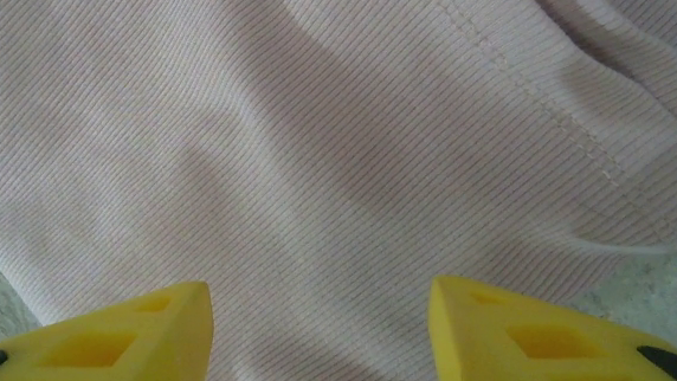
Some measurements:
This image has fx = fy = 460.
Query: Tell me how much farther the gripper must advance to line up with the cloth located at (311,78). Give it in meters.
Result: 0.054 meters
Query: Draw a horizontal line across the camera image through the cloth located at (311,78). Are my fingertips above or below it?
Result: Below
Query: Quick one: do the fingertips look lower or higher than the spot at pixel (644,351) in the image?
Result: Higher
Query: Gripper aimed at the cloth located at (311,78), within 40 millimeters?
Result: Yes
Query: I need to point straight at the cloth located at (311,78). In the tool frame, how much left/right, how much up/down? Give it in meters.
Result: Left: 0.002 meters / up: 0.028 meters
